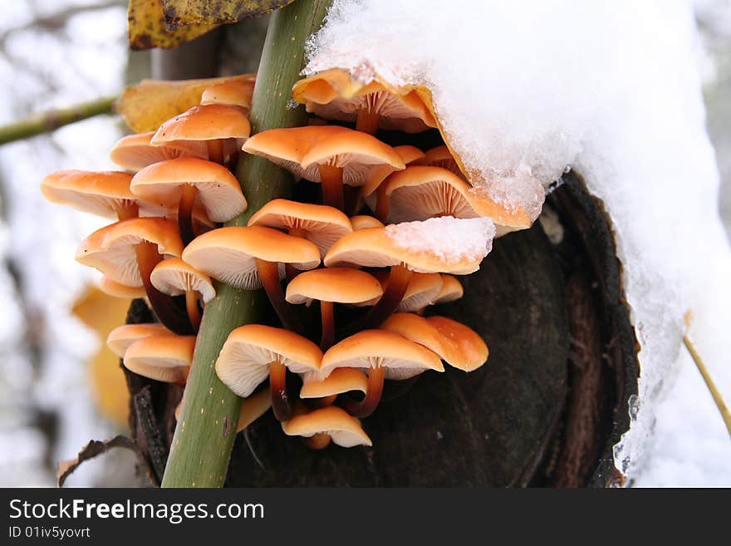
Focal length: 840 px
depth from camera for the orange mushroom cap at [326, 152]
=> 21.2 cm.
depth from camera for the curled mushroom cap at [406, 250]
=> 20.8 cm.
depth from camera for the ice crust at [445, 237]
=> 21.2 cm.
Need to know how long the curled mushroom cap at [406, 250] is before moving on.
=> 3.8 cm.
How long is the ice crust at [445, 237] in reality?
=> 2.7 cm.
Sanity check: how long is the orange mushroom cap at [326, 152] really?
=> 4.2 cm.
